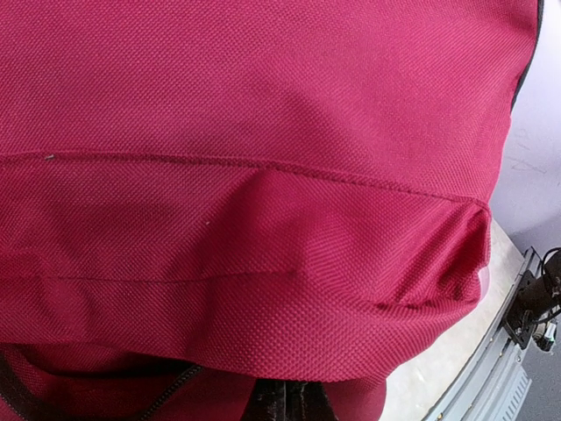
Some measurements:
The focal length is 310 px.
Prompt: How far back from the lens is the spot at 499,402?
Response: 28.6 cm

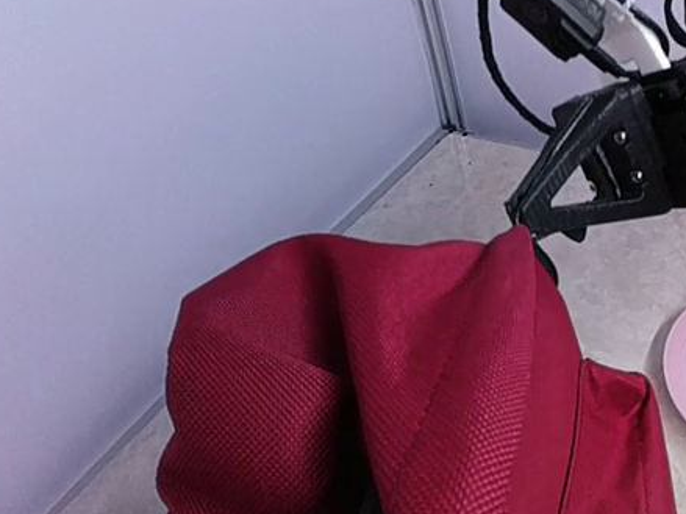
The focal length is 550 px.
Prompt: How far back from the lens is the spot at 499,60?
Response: 81.0 cm

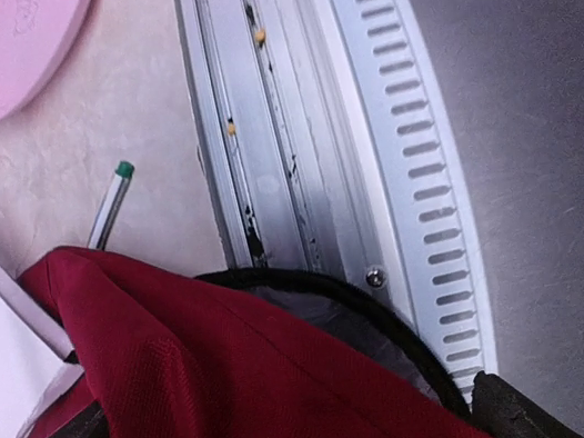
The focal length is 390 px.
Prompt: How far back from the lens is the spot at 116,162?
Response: 23.2 cm

